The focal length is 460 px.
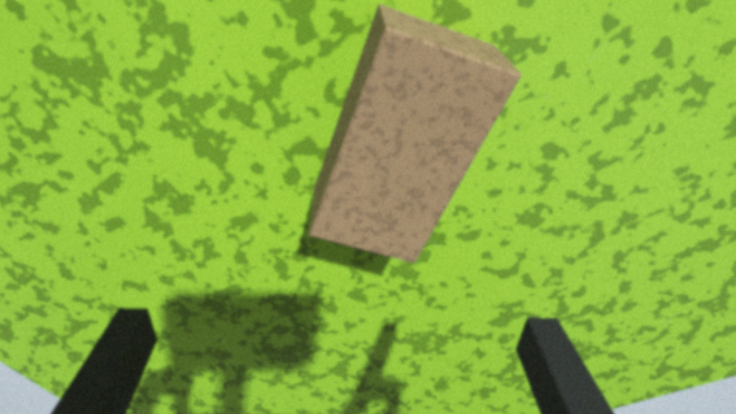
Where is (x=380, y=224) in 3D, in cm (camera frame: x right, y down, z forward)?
(0.4, 0.6, 16.1)

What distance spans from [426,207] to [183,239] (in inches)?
4.43

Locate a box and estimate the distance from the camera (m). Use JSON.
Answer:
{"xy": [406, 134], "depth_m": 0.143}

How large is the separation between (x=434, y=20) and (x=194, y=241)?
0.438ft

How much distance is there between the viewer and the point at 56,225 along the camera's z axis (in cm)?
19.3

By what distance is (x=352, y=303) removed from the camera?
22.7 centimetres

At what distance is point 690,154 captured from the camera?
19.1 cm

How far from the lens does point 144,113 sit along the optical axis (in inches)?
6.62

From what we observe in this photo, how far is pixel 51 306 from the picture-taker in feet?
0.72

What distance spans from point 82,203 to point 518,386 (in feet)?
0.82

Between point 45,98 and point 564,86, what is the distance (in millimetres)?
188

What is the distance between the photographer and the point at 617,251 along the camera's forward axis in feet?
0.71

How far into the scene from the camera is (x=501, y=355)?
0.25 metres

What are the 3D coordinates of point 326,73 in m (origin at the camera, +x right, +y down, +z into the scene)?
(-0.016, -0.047, 0.165)

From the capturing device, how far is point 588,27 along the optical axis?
162 millimetres
